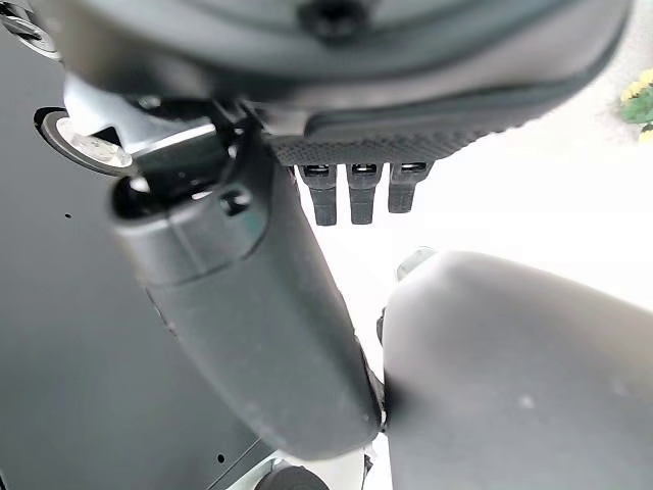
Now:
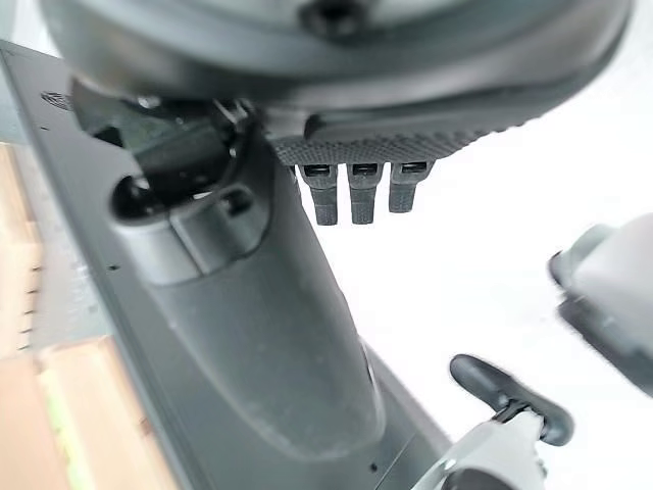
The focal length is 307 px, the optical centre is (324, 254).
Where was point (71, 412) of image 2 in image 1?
out of view
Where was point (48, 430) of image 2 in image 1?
out of view
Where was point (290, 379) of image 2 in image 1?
moved
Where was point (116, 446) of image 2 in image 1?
out of view
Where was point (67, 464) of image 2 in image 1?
out of view
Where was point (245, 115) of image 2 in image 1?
on the gripper
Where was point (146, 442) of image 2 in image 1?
out of view
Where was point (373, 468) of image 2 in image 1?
[220, 459]
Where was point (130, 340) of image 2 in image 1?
out of view
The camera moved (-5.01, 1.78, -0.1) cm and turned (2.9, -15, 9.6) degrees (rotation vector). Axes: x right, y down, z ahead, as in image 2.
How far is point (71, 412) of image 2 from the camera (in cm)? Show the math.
In image 1: out of view, so can't triangulate
Depth by eye ≈ 33.8 cm
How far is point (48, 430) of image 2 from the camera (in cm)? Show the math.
In image 1: out of view, so can't triangulate
Depth by eye ≈ 31.7 cm
